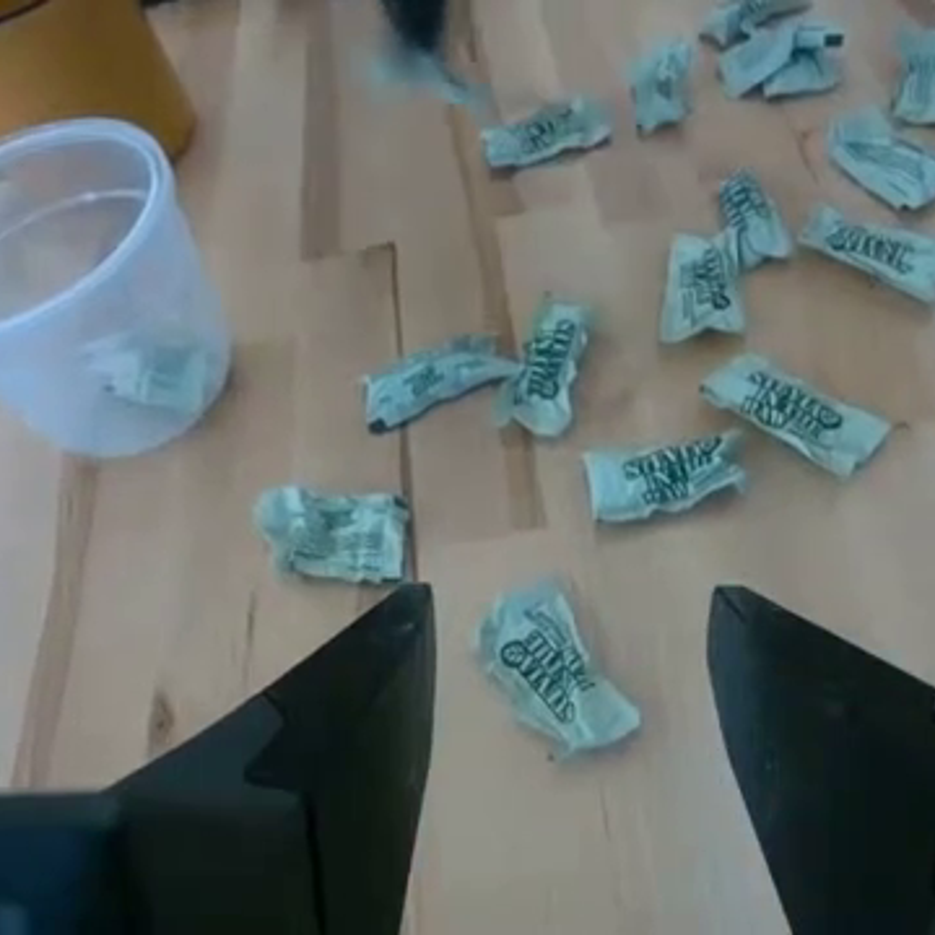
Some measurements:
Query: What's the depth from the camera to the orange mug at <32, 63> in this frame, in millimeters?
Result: 355 millimeters.
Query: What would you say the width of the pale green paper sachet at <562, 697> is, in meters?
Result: 0.025 meters.
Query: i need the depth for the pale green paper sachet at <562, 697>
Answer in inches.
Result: 9.3 inches.
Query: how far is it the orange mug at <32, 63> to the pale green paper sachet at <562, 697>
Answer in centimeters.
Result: 34.3 centimeters.
